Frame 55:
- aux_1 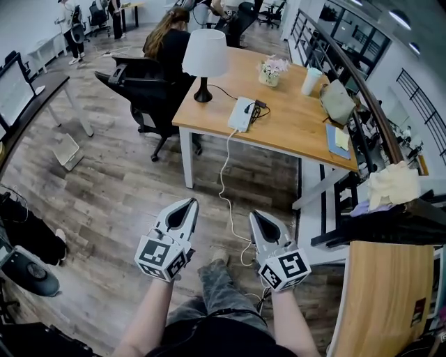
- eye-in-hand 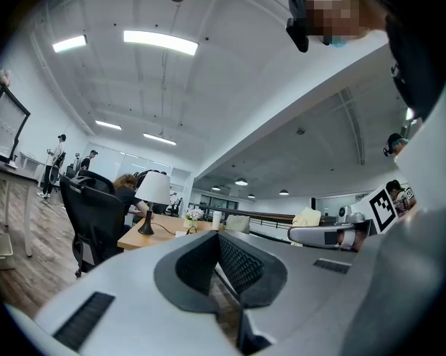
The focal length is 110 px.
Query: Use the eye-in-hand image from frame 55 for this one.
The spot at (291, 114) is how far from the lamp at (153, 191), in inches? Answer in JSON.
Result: {"result_in": 63.7}
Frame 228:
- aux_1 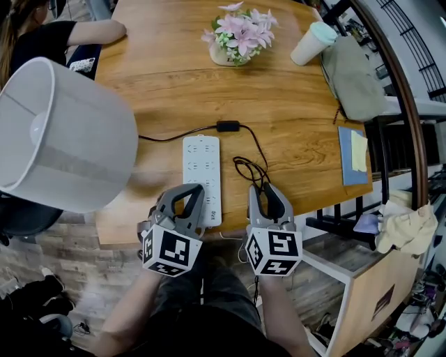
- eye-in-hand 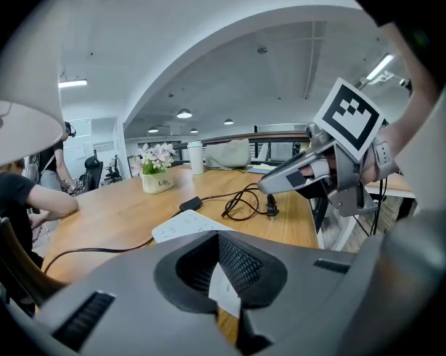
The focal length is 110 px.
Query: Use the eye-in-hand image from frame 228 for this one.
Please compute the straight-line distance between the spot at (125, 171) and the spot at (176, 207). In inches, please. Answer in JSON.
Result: {"result_in": 172.5}
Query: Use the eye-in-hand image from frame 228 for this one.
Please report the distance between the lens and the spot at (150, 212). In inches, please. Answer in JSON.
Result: {"result_in": 10.0}
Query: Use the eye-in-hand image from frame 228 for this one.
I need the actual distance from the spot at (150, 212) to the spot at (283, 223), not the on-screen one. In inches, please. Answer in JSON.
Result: {"result_in": 12.8}
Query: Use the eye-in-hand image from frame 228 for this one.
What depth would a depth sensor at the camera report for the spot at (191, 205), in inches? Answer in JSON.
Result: {"result_in": 10.1}
